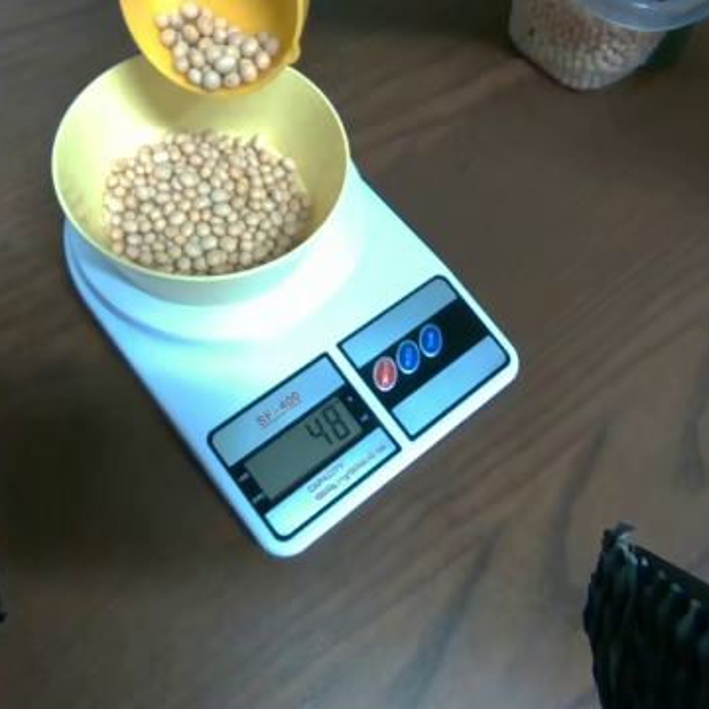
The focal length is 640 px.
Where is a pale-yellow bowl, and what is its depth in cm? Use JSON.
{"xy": [130, 107], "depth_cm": 28.3}
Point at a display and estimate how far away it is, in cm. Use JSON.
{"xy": [323, 432], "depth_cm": 27.9}
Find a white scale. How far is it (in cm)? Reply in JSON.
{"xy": [316, 381], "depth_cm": 28.6}
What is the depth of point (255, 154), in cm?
30.4
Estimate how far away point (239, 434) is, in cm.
27.3
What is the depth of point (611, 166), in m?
0.385
